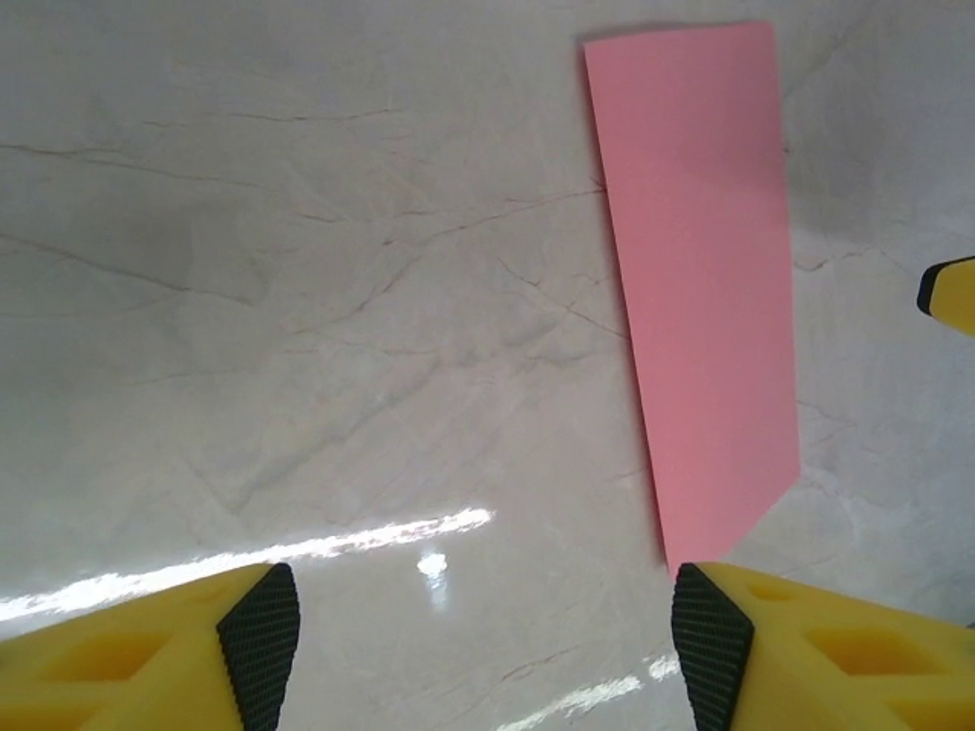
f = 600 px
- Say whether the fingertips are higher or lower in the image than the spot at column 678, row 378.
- Lower.
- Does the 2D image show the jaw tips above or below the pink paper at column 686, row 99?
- Below.
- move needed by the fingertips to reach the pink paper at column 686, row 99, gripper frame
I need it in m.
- Right by 0.070 metres; up by 0.066 metres; forward by 0.154 metres.
